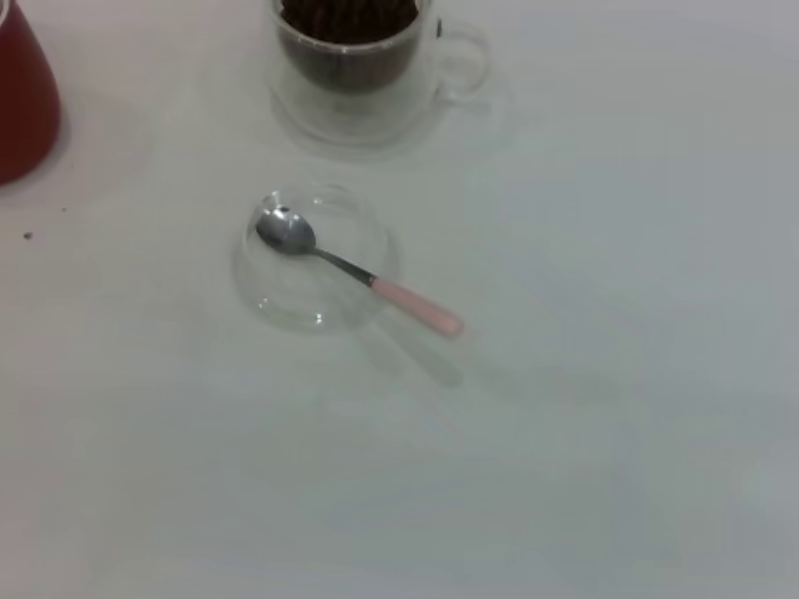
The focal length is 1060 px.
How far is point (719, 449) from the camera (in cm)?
51.6
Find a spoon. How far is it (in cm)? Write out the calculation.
Location: (279, 227)
Edge pixels: (262, 216), (448, 336)
Span in pixels = sqrt((448 - 262)^2 + (336 - 216)^2) = 221 px
Real span ≈ 12.0 cm
Distance from the camera = focal length * real span / span in pixels = 1060 * 12.0 / 221 = 57.6 cm
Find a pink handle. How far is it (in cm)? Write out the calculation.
Location: (438, 318)
Edge pixels: (374, 283), (460, 331)
Span in pixels = sqrt((460 - 374)^2 + (331 - 283)^2) = 98 px
Real span ≈ 5.2 cm
Distance from the camera = focal length * real span / span in pixels = 1060 * 5.2 / 98 = 56.2 cm
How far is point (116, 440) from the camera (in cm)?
49.8
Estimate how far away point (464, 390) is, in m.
0.523
